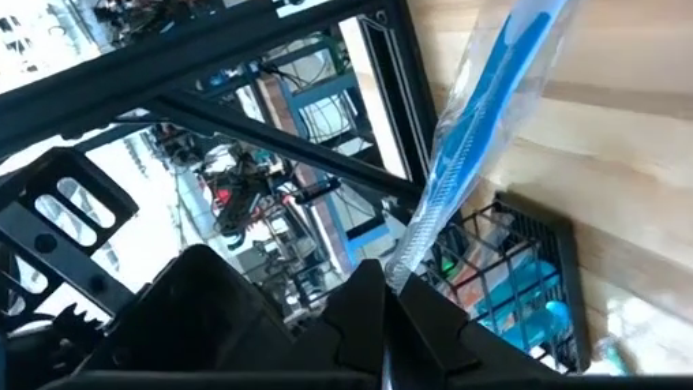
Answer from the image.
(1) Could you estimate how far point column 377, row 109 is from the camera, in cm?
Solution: I'd say 56.9 cm.
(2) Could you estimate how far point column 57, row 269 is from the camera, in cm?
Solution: I'd say 14.1 cm.
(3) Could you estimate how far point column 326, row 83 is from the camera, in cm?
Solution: I'd say 135.3 cm.
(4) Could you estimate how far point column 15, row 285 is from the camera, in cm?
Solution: I'd say 13.7 cm.
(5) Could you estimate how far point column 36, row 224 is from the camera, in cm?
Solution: I'd say 14.0 cm.
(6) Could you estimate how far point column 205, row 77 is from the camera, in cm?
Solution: I'd say 34.6 cm.
